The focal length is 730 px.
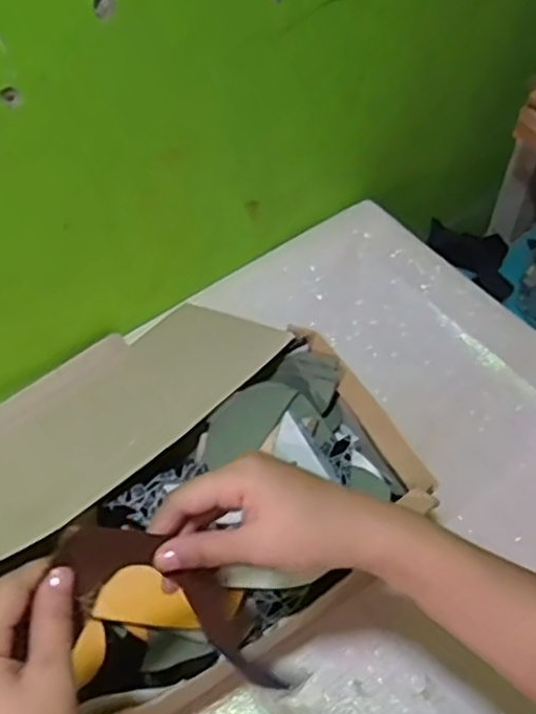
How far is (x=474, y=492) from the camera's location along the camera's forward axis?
64.0 cm

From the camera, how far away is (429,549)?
36.0 cm

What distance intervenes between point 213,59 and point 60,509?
38.0 cm

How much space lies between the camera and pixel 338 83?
2.504 feet

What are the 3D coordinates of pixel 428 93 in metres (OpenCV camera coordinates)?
(0.181, -0.292, 0.883)

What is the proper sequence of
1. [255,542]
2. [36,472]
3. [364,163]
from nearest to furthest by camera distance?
[255,542] → [36,472] → [364,163]

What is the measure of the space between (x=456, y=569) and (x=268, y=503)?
101 mm

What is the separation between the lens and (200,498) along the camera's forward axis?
1.189 ft

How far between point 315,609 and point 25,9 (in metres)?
0.43

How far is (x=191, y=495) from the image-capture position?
364 millimetres

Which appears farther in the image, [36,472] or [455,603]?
[36,472]

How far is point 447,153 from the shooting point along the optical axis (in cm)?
94.1

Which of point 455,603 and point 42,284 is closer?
point 455,603

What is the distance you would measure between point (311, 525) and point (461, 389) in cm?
38.3

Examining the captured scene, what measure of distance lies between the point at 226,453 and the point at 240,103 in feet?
1.02

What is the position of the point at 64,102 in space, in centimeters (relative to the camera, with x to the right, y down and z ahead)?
(-14.7, -17.9, 54.7)

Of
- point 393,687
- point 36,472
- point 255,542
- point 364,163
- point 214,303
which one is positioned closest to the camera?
point 255,542

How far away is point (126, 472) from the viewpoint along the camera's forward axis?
21.93 inches

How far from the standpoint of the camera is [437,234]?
39.20 inches

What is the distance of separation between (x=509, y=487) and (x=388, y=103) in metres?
0.45

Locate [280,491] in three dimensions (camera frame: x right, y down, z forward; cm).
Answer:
(0.6, 6.8, 36.0)

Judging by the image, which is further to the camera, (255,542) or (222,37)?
(222,37)

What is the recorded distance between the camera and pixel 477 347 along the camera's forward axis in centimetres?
71.8
